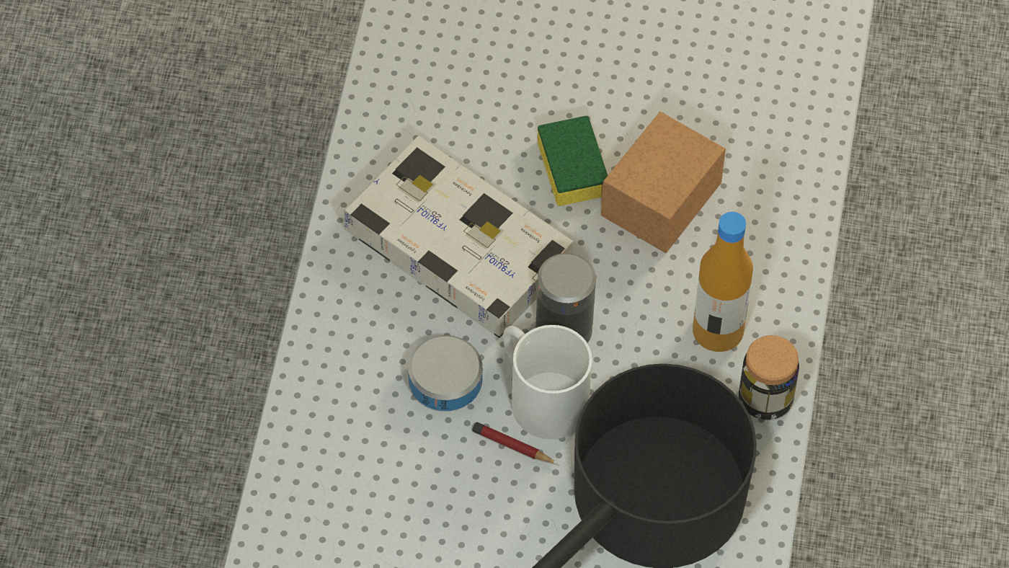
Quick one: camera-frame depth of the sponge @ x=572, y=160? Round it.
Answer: 3.9 meters
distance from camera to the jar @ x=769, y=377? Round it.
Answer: 3.7 meters
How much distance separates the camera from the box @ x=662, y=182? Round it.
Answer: 3.9 meters
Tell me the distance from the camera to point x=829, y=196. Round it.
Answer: 3.9 meters
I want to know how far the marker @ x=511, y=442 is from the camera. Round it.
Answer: 3.7 meters
